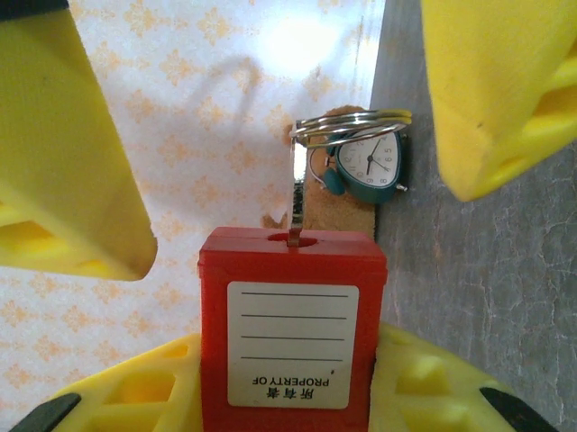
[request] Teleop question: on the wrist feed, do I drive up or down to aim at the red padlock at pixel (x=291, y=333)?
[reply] Up
